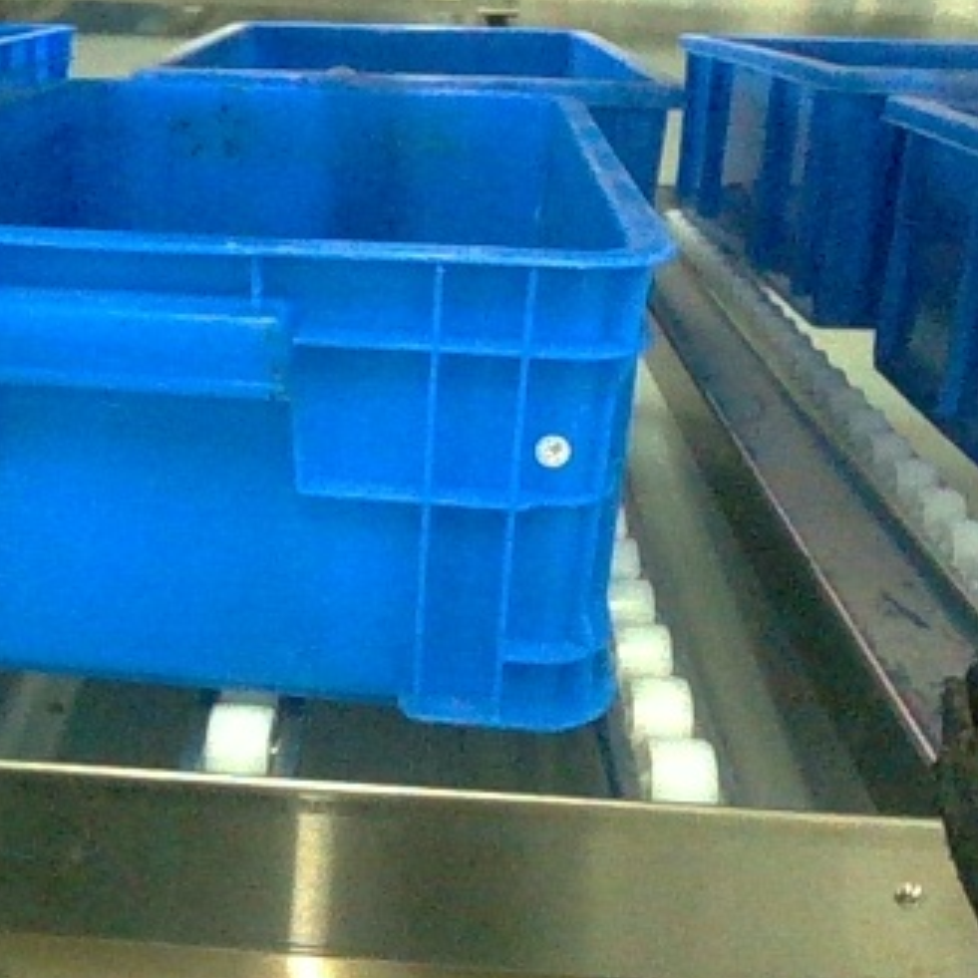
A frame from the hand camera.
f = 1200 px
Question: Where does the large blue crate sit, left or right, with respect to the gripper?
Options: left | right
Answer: left

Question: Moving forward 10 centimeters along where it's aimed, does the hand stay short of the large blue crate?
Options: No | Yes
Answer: Yes

